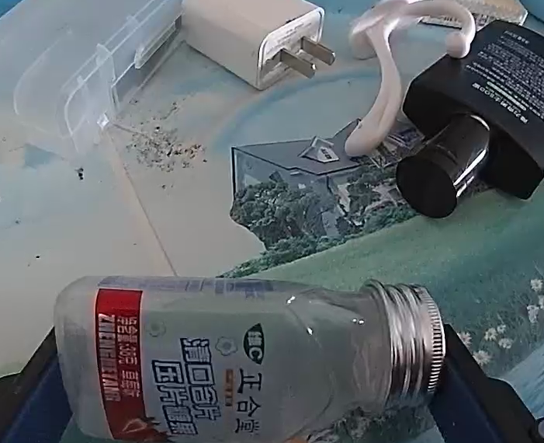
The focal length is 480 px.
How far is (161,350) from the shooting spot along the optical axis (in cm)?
9.3

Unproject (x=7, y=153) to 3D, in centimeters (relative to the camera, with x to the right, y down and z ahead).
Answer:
(-9.6, -2.4, 15.3)

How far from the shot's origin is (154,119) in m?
0.167

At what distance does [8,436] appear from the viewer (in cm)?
6.8

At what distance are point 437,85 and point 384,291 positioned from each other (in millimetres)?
89

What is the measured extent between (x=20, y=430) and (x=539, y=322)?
14.6 centimetres

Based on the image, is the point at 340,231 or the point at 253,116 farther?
the point at 253,116

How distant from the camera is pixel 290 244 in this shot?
14.3 centimetres

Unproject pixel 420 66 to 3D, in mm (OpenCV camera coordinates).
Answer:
(68, -69, 200)

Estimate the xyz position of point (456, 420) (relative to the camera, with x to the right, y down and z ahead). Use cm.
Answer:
(3.9, 4.2, 8.9)

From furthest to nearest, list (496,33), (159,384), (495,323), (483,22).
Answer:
(483,22)
(496,33)
(495,323)
(159,384)

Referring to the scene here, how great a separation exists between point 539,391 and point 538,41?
0.153 meters

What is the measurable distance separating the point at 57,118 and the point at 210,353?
8.7cm

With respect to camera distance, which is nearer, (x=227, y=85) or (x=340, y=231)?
(x=340, y=231)

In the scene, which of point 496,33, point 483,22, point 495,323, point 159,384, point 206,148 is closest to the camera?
point 159,384

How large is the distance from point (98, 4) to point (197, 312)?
0.125 m

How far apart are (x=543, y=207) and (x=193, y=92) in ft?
0.465

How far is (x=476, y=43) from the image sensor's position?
0.179 m

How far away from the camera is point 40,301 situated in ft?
0.408

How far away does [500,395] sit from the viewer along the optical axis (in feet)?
0.267

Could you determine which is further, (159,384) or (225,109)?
(225,109)

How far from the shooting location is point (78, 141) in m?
0.145

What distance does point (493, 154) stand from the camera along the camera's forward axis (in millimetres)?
150
